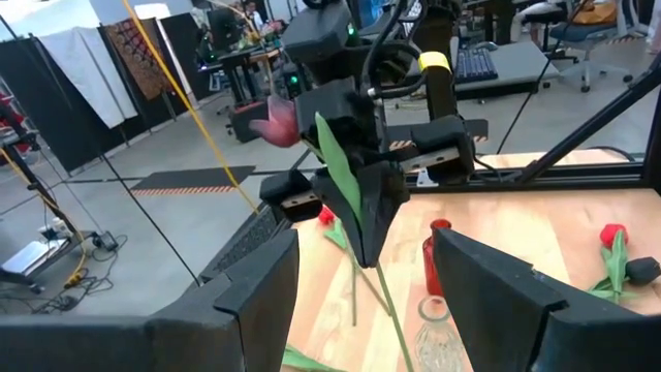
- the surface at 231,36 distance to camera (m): 4.15
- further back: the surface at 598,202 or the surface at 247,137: surface at 247,137
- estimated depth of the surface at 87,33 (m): 4.60
